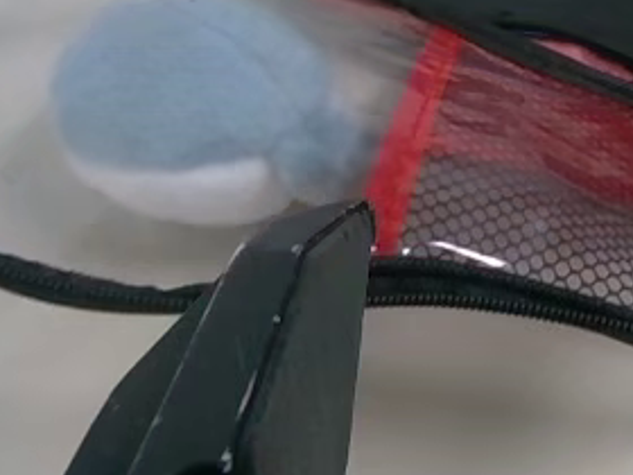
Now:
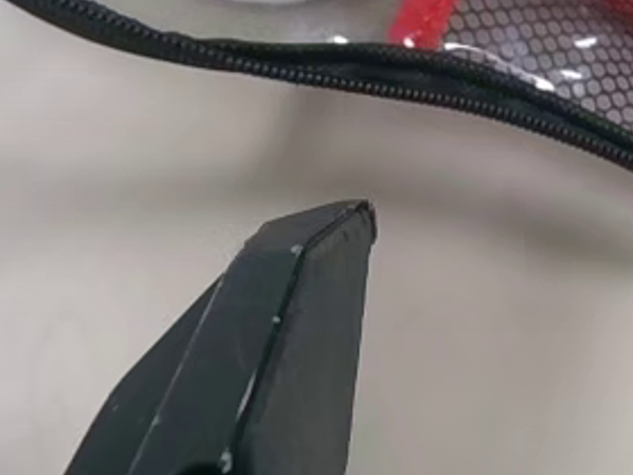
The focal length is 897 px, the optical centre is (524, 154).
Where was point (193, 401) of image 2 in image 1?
on the gripper
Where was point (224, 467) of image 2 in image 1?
on the gripper
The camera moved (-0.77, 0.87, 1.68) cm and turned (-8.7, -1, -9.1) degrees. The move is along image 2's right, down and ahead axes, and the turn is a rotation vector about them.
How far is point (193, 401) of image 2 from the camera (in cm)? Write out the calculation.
Same point in image 1: it moves with the camera, so can't triangulate
Depth by eye ≈ 6.3 cm
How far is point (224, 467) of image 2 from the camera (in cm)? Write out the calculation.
Same point in image 1: it moves with the camera, so can't triangulate
Depth by eye ≈ 5.9 cm
